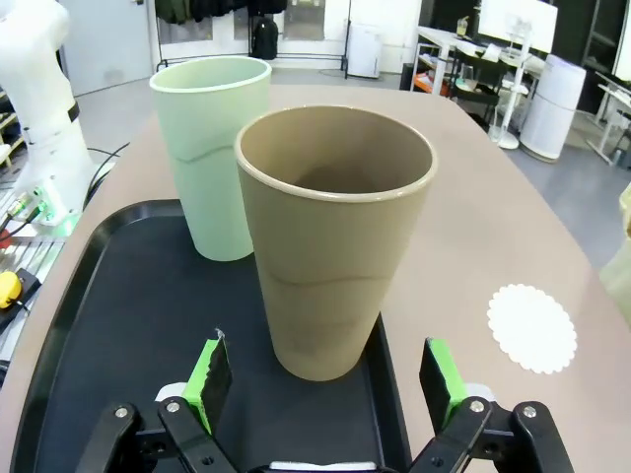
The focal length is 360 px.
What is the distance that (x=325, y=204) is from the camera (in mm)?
116

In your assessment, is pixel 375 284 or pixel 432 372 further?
pixel 375 284

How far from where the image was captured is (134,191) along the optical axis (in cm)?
38.1

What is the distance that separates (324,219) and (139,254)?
0.829ft

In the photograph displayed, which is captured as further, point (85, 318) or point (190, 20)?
point (190, 20)

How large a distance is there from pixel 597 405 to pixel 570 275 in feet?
0.508

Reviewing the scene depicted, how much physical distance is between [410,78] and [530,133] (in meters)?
1.190

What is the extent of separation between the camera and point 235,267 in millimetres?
302

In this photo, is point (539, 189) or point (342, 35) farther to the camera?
point (342, 35)

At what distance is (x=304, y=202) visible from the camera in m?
0.118

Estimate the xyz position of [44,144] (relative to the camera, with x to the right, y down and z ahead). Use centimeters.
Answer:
(-44.7, -17.0, 44.7)

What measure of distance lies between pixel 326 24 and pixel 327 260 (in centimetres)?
392.7

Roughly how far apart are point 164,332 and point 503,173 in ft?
1.554

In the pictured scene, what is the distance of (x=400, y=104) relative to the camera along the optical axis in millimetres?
623

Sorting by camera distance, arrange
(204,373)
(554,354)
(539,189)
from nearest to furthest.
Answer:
(204,373) < (554,354) < (539,189)

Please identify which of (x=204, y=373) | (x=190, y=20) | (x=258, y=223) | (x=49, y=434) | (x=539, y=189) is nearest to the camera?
(x=204, y=373)

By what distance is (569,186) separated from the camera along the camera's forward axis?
225.8cm

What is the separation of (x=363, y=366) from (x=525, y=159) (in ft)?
9.472

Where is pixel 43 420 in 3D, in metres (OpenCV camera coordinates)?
(-0.196, 0.124, 0.179)

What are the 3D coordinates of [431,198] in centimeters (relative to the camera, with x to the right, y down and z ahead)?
(13.3, -5.7, 39.8)

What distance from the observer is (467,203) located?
39.9 centimetres

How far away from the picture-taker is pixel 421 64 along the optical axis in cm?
285.9

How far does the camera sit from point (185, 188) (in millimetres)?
253
